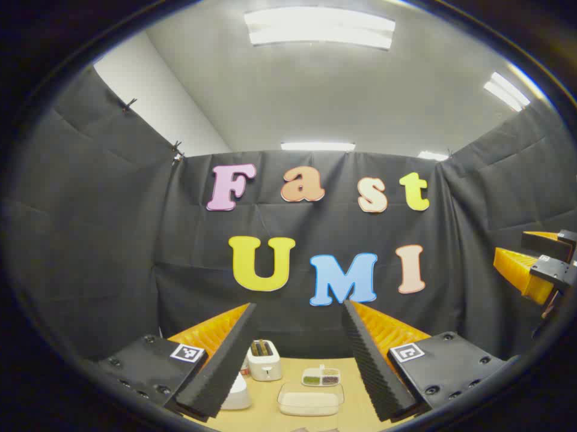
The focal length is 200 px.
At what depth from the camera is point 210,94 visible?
2.413m

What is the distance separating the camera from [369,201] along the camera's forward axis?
1.047 m

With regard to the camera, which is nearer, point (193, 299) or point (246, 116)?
point (193, 299)

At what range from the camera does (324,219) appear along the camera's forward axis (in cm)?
105.4

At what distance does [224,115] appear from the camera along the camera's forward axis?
2.957m

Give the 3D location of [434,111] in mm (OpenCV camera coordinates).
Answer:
(1904, -1616, 1637)

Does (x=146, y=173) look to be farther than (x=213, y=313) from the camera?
Yes

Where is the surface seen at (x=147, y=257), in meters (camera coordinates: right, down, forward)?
(-0.903, 0.291, 0.958)

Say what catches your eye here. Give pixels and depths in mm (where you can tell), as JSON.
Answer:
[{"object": "small divided dish", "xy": [321, 377]}, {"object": "clear container", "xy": [309, 402]}, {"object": "wooden table", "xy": [354, 408]}, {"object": "white rounded appliance", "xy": [237, 396]}, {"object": "toaster", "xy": [264, 360], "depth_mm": 568}]

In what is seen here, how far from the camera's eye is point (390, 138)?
258.2cm

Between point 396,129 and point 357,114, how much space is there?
2.152 feet

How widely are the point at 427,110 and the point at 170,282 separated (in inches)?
132.39

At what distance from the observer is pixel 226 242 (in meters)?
1.058

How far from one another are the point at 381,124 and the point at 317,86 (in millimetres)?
1151

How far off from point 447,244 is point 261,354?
1.115 meters

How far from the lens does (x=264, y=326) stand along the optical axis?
0.884 m

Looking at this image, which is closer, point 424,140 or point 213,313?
point 213,313

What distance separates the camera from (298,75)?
6.245 feet
